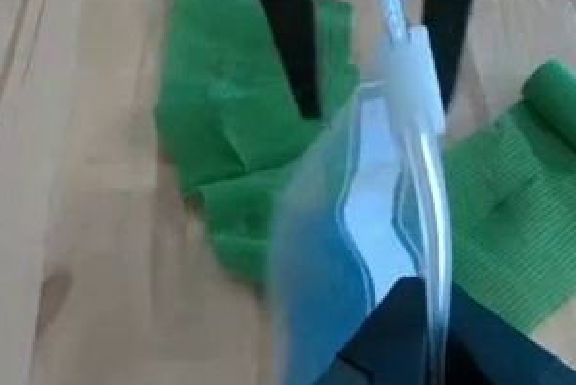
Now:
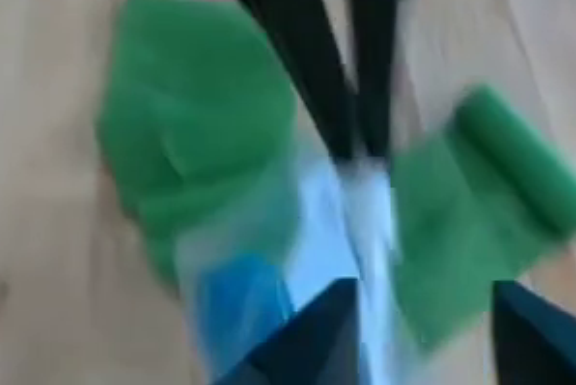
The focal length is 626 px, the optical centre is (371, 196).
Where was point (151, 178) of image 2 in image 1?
[212, 166]
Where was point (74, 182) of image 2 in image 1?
[134, 173]
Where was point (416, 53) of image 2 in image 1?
[478, 34]
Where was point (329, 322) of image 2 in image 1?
on the gripper
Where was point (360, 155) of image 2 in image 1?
moved
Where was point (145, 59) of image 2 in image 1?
[201, 47]
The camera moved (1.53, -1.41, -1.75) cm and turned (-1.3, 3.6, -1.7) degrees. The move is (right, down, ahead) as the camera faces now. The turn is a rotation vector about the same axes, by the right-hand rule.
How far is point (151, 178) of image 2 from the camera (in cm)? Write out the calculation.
In image 1: (212, 166)
Lens distortion: small
Corrected for the turn = (212, 166) rotated by (1.3, -3.6, 1.7) degrees = (170, 146)
Disparity in y = 146 - 178 = -32 px
Pixels from centre = 146 - 196 = -50 px
Depth = (focal length * move down - pixels from centre * move ahead) / disparity = (626 * (-1.41) - (-50) * (-1.75)) / (-32) = (-882.66 - 87.5) / (-32) = -970.16 / (-32) = 30.3 cm
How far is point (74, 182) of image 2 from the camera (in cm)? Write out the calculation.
In image 1: (134, 173)
Lens distortion: small
Corrected for the turn = (134, 173) rotated by (1.3, -3.6, 1.7) degrees = (89, 150)
Disparity in y = 150 - 182 = -32 px
Pixels from centre = 150 - 196 = -46 px
Depth = (focal length * move down - pixels from centre * move ahead) / disparity = (626 * (-1.41) - (-46) * (-1.75)) / (-32) = (-882.66 - 80.5) / (-32) = -963.16 / (-32) = 30.1 cm
